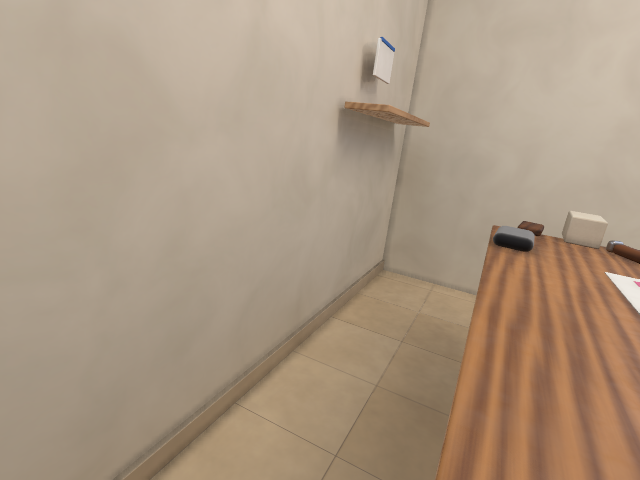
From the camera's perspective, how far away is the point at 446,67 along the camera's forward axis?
2615 mm

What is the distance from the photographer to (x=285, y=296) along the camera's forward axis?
1.67 m

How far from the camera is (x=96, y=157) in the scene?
75.7 cm

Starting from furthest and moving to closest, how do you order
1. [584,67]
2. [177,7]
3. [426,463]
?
1. [584,67]
2. [426,463]
3. [177,7]

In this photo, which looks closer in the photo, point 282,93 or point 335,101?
point 282,93

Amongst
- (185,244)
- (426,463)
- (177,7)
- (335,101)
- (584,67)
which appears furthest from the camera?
(584,67)

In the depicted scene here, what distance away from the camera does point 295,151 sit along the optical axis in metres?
1.46

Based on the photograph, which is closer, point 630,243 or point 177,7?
point 177,7

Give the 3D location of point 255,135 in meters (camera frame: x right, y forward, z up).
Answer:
(-0.216, 1.207, 0.351)

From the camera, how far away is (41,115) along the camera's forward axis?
653 millimetres

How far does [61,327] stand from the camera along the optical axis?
2.540ft

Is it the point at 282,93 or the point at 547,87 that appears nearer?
the point at 282,93

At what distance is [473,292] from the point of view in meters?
2.85

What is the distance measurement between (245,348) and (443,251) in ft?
6.42

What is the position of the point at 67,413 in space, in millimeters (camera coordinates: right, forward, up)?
(-585, 833, -402)

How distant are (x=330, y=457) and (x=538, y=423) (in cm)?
96.8

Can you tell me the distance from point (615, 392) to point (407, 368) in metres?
1.31

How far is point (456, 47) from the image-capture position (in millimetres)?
2561

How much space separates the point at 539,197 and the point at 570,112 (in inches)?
22.38

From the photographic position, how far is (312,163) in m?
1.61

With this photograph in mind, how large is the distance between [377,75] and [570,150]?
4.916 ft

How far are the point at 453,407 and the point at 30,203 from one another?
799 mm

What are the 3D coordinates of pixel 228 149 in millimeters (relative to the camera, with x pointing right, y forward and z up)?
(-281, 1106, 278)
